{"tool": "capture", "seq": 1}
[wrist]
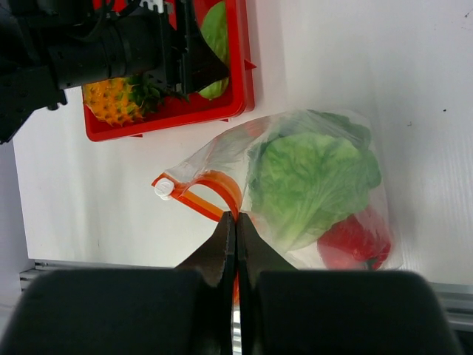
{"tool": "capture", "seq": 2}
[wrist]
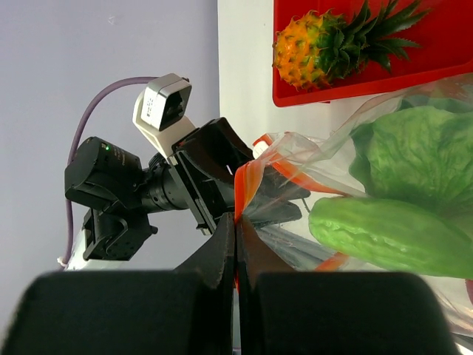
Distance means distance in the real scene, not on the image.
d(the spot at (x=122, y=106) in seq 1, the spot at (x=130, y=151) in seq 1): 5.2 in
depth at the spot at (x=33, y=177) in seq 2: 27.4 in
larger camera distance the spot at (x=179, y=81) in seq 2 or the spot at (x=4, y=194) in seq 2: The spot at (x=4, y=194) in seq 2
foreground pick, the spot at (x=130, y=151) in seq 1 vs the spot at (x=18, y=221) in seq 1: The spot at (x=130, y=151) in seq 1
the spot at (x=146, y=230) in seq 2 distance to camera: 13.7 in
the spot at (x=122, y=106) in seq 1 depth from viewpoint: 16.7 in
